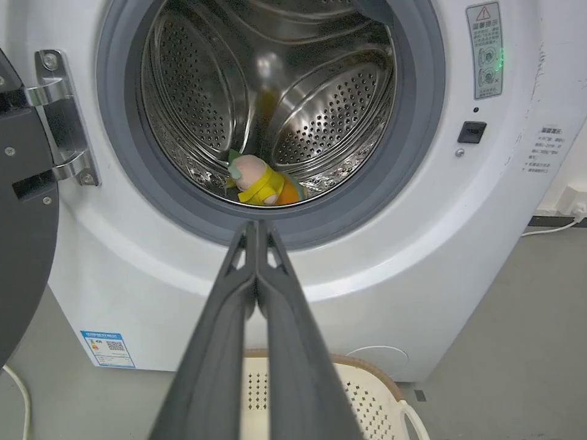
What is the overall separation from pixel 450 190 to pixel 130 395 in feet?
2.04

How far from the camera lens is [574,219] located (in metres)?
1.02

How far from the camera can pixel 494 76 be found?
305 millimetres

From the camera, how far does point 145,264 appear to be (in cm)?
40.5

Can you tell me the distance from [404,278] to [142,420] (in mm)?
499

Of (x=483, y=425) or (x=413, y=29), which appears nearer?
(x=413, y=29)

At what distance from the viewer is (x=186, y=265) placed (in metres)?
0.42

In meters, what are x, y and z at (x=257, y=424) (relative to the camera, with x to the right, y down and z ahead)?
(-0.060, 0.344, 0.484)

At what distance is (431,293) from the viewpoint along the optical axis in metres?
0.43

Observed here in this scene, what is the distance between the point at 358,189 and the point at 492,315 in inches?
23.49

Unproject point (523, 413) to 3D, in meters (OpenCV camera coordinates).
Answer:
(0.433, 0.364, 0.568)

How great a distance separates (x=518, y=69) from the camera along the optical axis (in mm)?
296

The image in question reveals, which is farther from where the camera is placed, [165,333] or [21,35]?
[165,333]

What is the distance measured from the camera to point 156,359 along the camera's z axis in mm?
510

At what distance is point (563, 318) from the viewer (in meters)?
0.76

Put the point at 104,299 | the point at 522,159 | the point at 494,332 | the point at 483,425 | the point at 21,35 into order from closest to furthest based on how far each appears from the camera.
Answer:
the point at 21,35, the point at 522,159, the point at 104,299, the point at 483,425, the point at 494,332

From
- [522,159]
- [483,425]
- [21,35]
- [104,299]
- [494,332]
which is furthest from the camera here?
[494,332]

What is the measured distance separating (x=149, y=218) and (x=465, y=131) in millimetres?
382

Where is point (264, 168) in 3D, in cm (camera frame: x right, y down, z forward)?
(-5.2, -9.1, 53.5)

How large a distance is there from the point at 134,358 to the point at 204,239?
1.001ft

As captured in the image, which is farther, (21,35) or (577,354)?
(577,354)

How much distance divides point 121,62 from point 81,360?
57.4 centimetres

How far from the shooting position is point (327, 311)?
443 millimetres
